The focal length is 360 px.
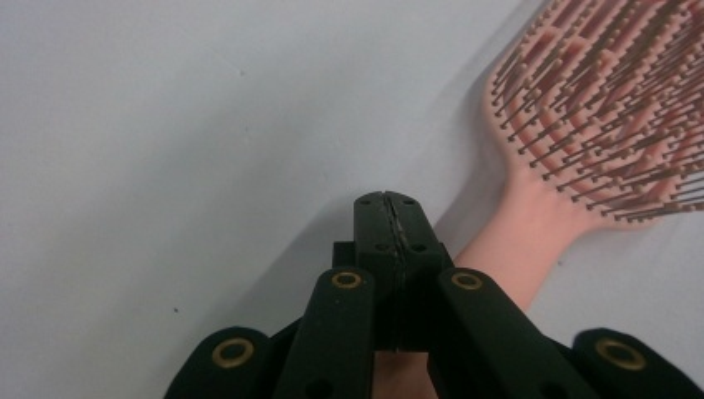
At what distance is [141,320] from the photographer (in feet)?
0.364

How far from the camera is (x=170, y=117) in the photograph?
0.127 m

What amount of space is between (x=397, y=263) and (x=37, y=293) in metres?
0.115

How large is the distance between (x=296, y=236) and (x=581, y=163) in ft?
0.323

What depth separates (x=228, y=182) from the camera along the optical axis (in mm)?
122

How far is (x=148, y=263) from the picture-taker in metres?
0.115

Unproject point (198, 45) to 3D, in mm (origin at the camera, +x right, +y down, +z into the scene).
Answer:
(-58, -58, 134)

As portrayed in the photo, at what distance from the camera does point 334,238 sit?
119 mm

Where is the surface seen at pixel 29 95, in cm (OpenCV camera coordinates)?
(-11.5, -3.7, 12.7)

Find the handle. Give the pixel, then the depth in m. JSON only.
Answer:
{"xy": [532, 241], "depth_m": 0.099}

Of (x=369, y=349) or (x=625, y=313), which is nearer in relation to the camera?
(x=369, y=349)

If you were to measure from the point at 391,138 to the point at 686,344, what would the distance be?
117mm

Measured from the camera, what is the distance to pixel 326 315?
6.0cm

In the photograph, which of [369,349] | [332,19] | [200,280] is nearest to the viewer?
[369,349]

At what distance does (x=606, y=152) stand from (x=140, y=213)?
0.519ft

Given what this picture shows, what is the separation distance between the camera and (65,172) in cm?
12.1

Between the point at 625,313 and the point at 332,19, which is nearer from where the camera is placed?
the point at 625,313

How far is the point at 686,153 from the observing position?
0.124 metres
